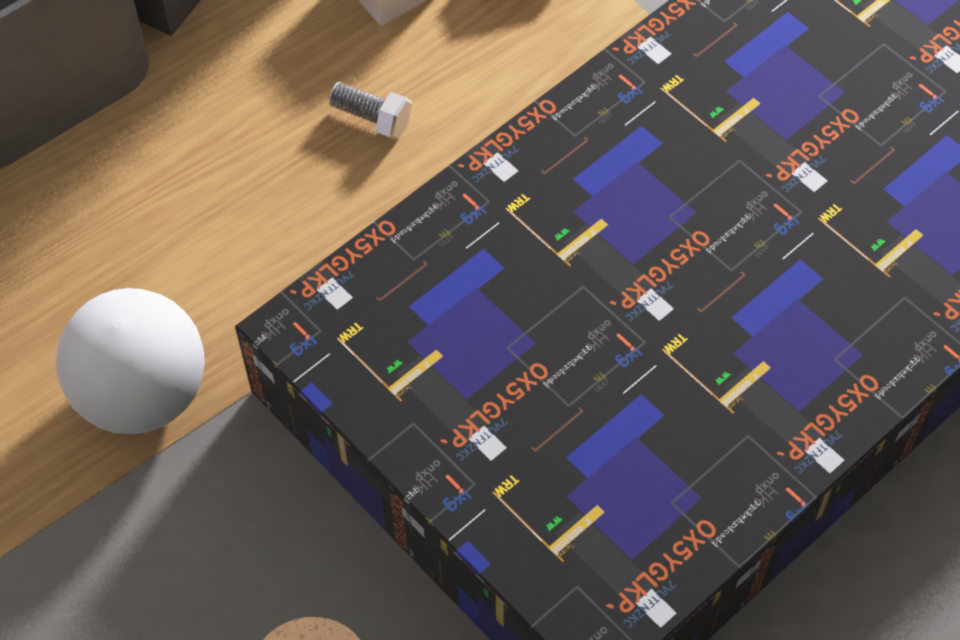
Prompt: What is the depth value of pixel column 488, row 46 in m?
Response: 0.83 meters

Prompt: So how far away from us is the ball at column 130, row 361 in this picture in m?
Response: 0.69 meters

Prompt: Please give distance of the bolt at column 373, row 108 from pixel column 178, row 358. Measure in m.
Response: 0.16 meters

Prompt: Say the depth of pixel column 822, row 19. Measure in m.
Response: 0.76 meters

